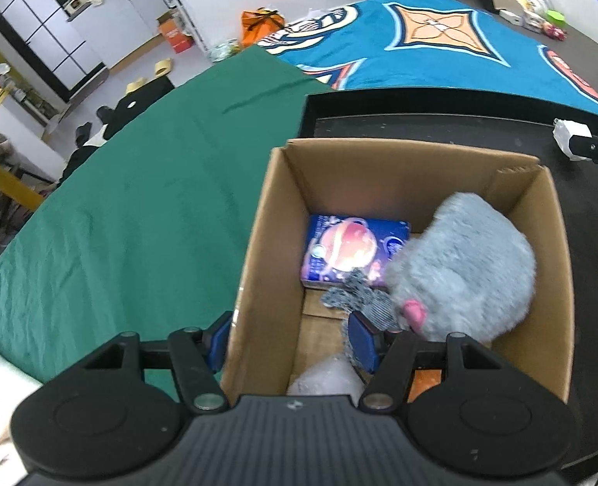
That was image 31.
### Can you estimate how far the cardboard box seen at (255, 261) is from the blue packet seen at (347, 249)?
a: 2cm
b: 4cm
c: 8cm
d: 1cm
c

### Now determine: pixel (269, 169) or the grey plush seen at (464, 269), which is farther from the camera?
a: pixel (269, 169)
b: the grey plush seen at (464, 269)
a

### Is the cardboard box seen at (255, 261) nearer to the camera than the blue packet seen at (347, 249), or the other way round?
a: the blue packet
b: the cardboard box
b

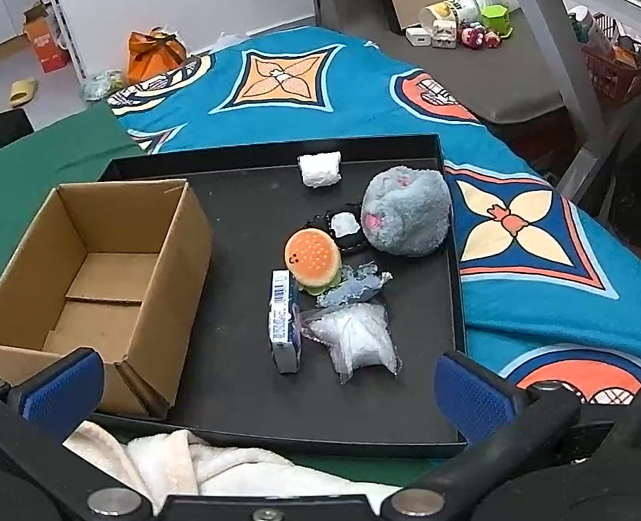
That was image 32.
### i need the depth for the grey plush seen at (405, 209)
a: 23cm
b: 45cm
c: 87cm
b

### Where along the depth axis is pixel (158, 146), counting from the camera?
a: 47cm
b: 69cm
b

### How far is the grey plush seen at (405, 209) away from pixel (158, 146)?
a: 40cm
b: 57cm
a

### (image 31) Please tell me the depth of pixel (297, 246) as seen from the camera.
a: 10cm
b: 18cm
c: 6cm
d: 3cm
b

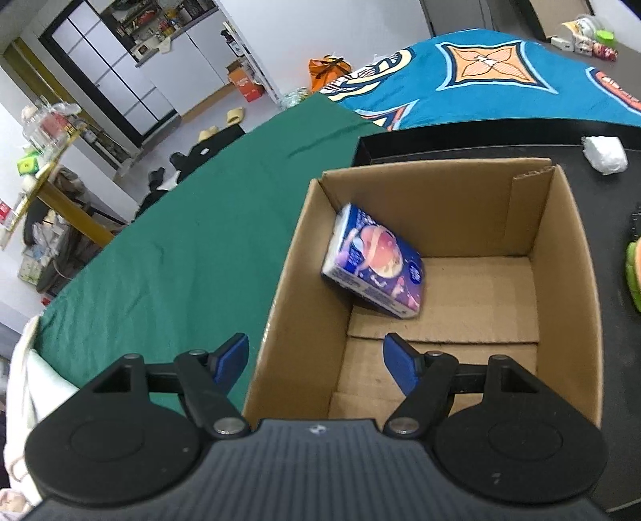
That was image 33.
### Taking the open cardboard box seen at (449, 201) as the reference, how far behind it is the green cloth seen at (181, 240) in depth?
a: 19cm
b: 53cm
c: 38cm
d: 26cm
d

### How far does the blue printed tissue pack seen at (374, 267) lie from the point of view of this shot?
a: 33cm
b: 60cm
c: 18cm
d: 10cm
c

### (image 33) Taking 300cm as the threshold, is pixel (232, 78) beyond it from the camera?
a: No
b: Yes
a

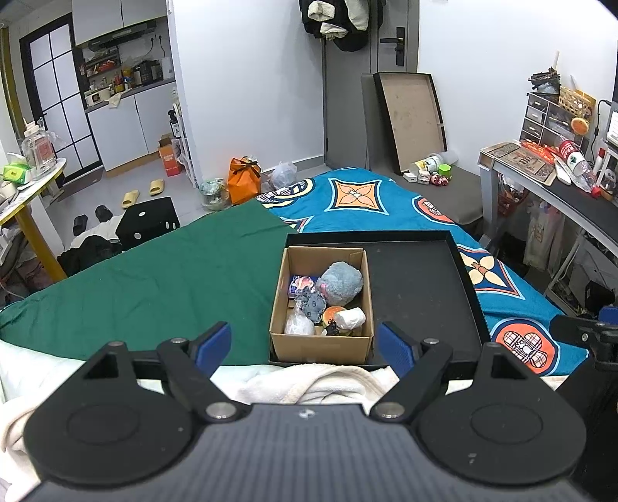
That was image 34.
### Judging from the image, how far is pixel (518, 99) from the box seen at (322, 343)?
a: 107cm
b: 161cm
a

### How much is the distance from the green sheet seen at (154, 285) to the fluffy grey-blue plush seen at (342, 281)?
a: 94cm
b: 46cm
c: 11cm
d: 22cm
b

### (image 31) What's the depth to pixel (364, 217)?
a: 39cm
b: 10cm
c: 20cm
c

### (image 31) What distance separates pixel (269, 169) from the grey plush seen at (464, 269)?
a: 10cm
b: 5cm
a

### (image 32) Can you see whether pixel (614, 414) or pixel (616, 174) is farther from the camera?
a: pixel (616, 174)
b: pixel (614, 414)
a

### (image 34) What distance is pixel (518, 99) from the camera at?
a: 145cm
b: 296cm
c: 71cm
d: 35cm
c

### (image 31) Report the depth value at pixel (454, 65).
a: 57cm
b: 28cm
b

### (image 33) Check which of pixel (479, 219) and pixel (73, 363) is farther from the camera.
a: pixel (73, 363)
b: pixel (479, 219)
a

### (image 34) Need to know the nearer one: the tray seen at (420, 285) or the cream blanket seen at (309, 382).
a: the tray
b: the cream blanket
b

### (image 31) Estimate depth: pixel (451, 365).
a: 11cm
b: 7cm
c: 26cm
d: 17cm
b

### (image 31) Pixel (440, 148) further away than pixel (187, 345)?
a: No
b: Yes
b

